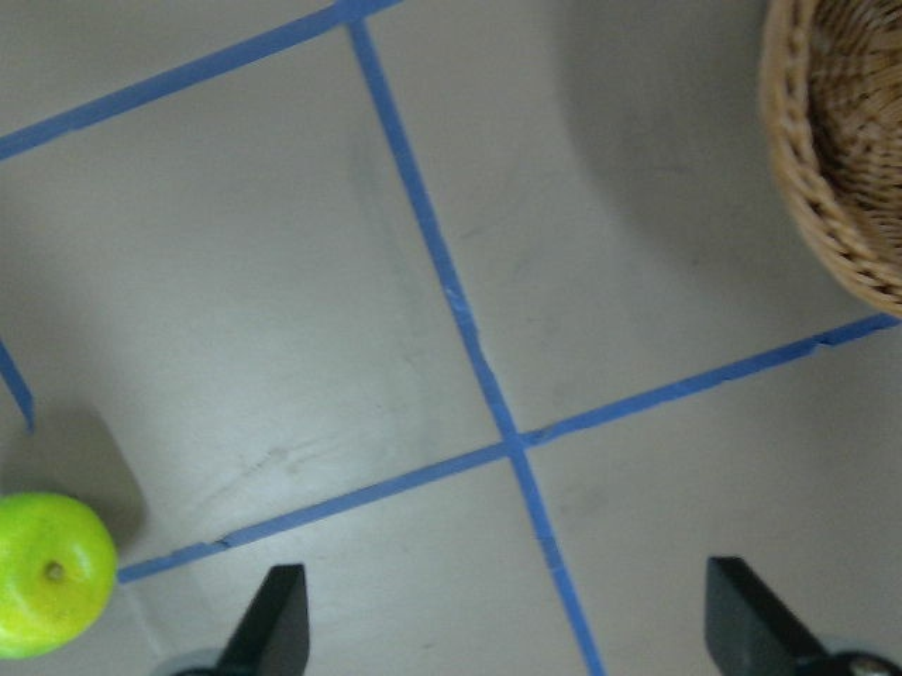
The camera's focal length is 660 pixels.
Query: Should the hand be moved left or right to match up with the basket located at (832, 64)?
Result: It's right for the basket located at (832, 64).
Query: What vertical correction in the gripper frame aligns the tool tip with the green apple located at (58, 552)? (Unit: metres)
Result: You'd move 0.069 metres down.
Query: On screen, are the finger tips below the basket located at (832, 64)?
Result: Yes.
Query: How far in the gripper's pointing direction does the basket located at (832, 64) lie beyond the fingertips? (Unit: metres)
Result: Around 0.165 metres to go.
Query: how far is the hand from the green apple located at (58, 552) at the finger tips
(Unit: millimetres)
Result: Roughly 275 millimetres.
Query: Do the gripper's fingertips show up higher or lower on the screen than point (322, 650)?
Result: In the shot, the gripper's fingertips appear higher than point (322, 650).
